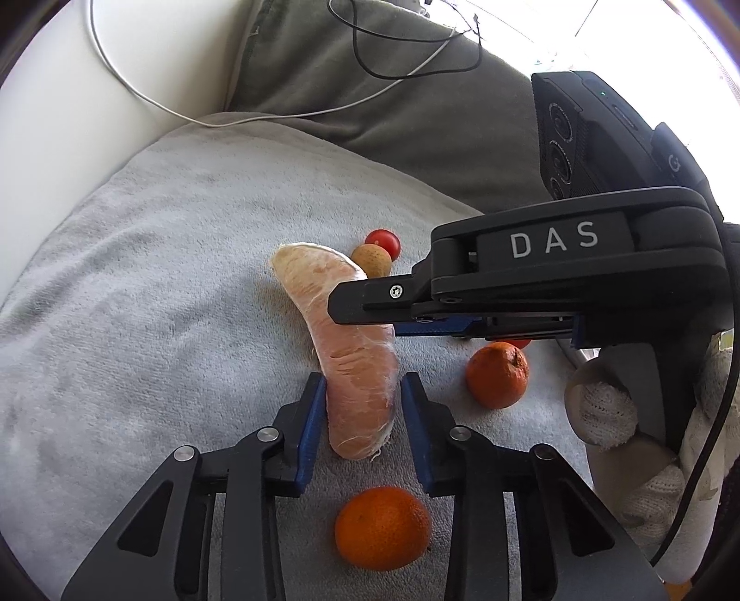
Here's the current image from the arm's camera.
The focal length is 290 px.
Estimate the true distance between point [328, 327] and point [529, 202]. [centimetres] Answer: Looks like 36.3 cm.
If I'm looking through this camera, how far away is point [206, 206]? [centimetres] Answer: The camera is 16.4 cm from point [206, 206].
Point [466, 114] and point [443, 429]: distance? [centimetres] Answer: Estimated: 33.6 cm.
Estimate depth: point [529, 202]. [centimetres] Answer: It's roughly 33.7 cm from the lens.
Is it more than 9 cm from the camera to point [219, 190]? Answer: Yep.
